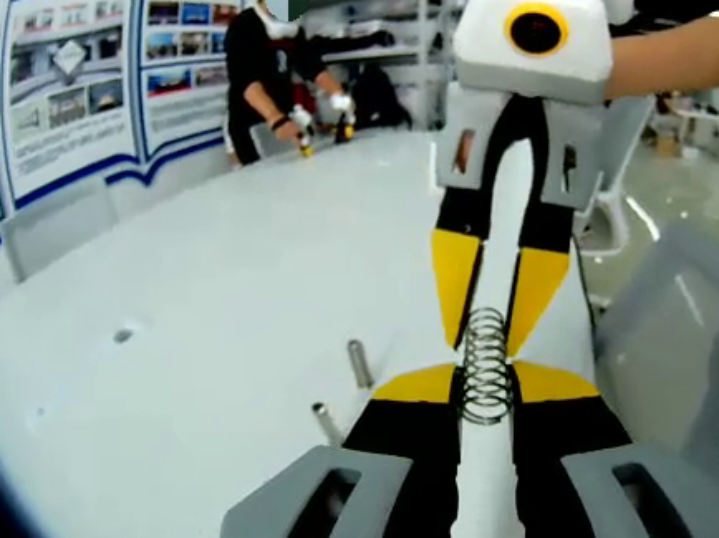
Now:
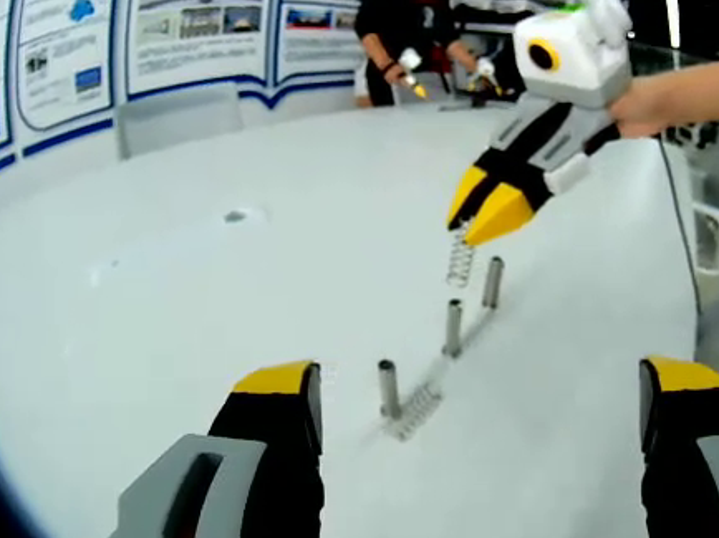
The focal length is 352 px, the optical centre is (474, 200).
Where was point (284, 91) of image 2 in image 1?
[157, 165]
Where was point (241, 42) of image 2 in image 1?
[107, 120]
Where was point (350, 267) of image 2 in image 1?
[231, 369]
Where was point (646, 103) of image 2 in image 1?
moved
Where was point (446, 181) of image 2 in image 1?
[311, 242]
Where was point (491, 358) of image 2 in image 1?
hidden
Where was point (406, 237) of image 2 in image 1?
[277, 321]
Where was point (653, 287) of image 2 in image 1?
hidden
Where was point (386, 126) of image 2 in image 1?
[252, 188]
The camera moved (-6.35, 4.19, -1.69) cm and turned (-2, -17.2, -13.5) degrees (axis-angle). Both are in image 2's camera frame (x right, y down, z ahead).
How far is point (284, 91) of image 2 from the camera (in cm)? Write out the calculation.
In image 1: (157, 165)
Lens distortion: too large to triangulate
Depth by eye: about 200.9 cm
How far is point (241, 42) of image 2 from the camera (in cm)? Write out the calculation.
In image 1: (107, 120)
Lens distortion: too large to triangulate
Depth by eye: about 160.7 cm
